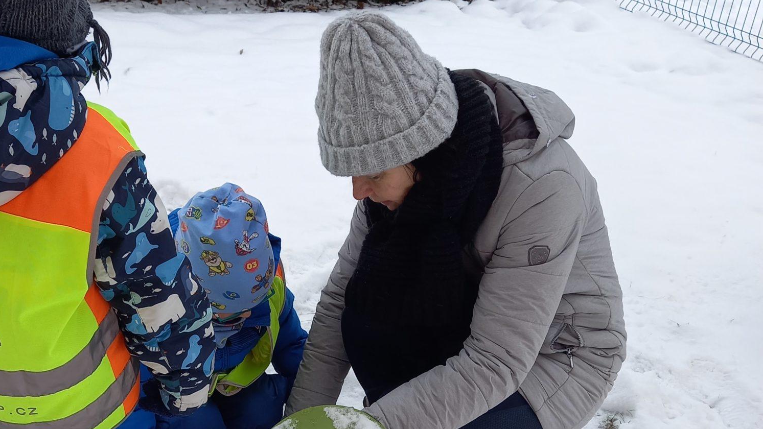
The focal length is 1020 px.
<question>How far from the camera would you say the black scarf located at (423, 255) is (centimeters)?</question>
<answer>160.2 centimeters</answer>
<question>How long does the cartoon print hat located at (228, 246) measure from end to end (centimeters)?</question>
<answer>20.4 centimeters</answer>
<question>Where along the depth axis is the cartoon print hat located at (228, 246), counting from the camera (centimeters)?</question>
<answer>162.5 centimeters</answer>
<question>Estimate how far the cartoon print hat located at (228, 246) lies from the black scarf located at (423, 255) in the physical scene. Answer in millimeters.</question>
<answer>307 millimeters</answer>
